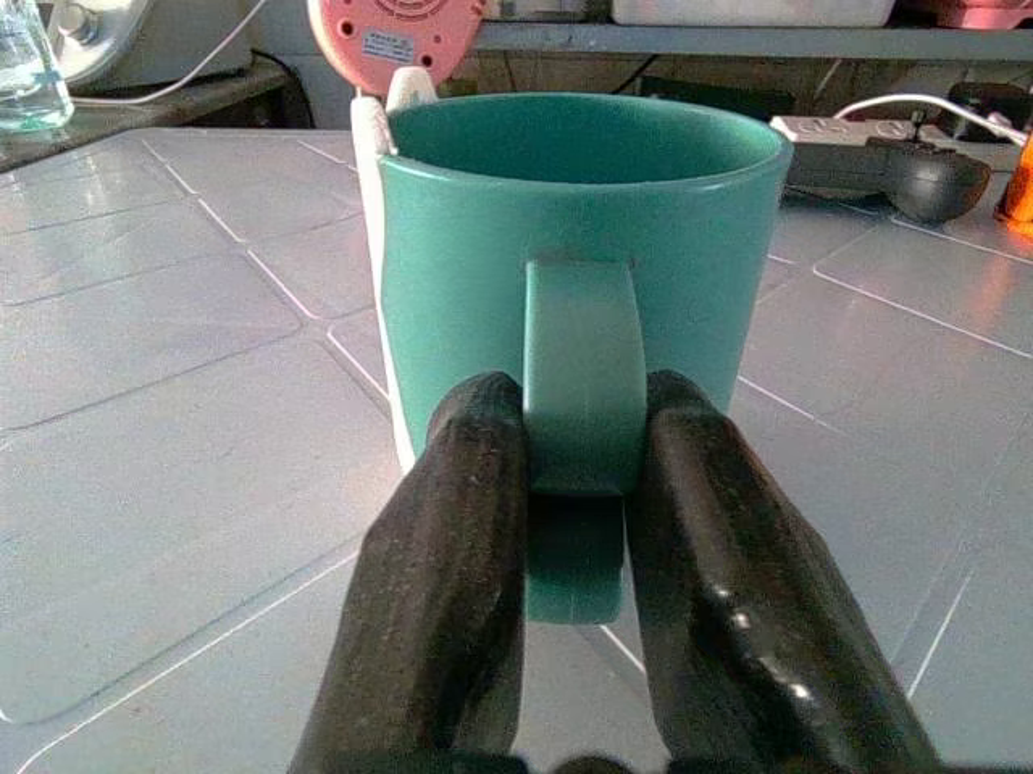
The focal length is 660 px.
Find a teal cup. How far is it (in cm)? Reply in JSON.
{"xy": [575, 237], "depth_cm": 10.0}
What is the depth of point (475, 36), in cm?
51.9
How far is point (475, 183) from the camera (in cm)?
10.1
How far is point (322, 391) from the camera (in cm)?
21.6
